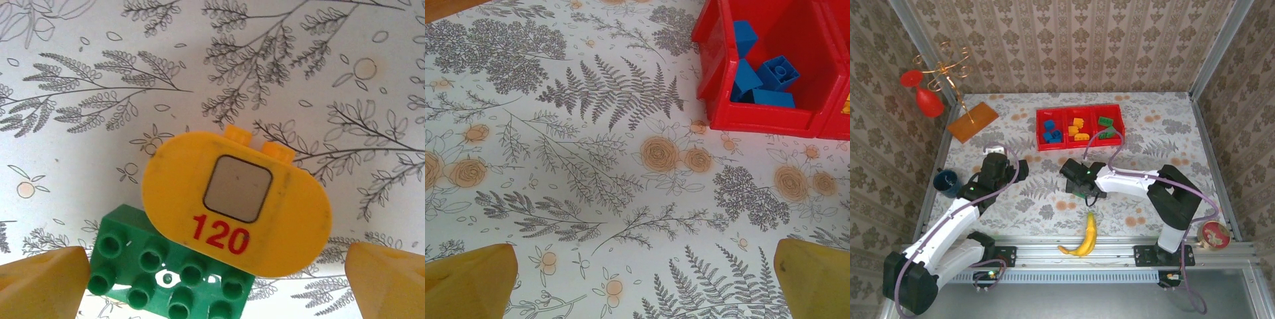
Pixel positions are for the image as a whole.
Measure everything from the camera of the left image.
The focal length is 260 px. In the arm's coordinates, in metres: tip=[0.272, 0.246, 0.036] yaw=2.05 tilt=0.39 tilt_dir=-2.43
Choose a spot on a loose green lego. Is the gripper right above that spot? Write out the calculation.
Loose green lego: pixel (166, 276)
Spot straight below the gripper: (217, 258)
Error right in the image ≈ -0.020 m
Error up in the image ≈ -0.011 m
Image right, in the arm's axes = (cos(yaw), sin(yaw)) = (cos(2.05), sin(2.05)) = (-0.461, 0.887)
Image up, in the arm's axes = (-sin(yaw), cos(yaw)) = (-0.887, -0.461)
Move = error right × image right + error up × image up = -0.020 × (-0.461, 0.887) + (-0.011) × (-0.887, -0.461) = (0.019, -0.013) m
Goal = tip + move = (0.272, 0.246) + (0.019, -0.013) = (0.291, 0.233) m
Distance to move = √(0.019² + (-0.013)²) = 0.023 m
Lined up (within 0.02 m)? 0.023 ≥ 0.02, so no
